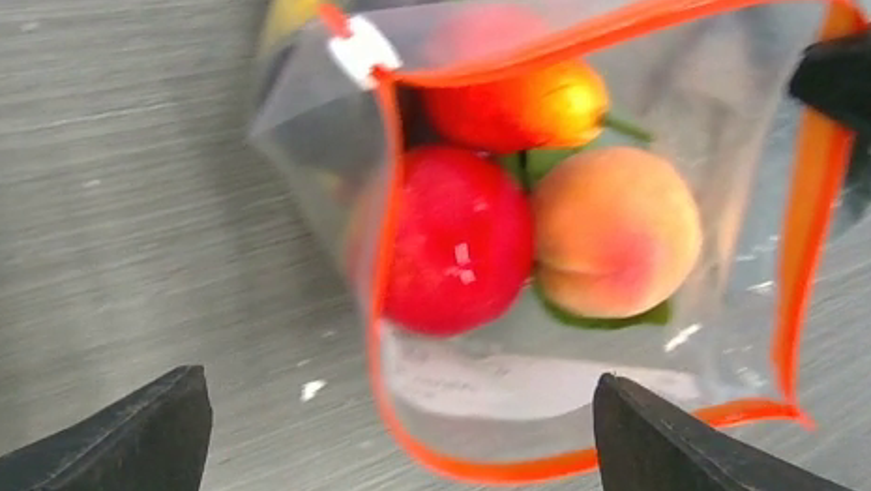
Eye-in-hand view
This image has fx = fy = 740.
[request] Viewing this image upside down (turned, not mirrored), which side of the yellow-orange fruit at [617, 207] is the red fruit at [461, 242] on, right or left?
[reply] Right
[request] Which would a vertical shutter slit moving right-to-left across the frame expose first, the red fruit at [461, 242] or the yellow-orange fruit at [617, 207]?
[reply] The yellow-orange fruit
